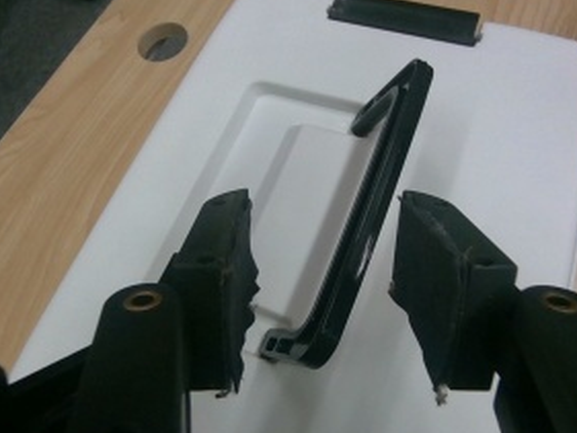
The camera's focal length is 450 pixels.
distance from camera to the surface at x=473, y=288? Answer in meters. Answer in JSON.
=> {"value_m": 0.073}
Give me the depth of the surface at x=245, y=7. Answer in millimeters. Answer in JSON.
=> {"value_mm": 219}
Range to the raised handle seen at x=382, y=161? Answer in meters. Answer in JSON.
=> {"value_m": 0.138}
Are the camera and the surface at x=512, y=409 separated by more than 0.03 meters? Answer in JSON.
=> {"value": true}
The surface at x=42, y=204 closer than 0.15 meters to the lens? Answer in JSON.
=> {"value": false}
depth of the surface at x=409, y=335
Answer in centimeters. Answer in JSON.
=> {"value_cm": 15.1}
